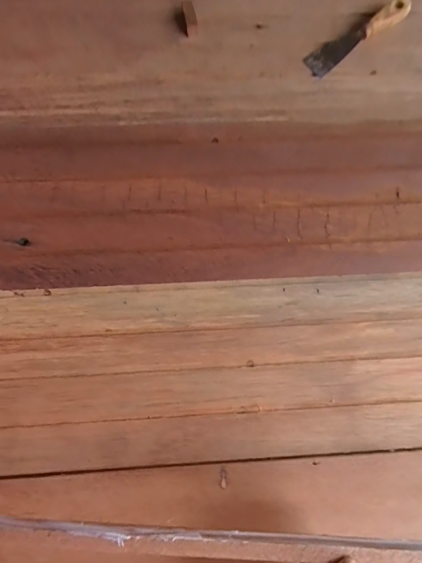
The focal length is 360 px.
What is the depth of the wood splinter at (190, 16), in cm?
48.0
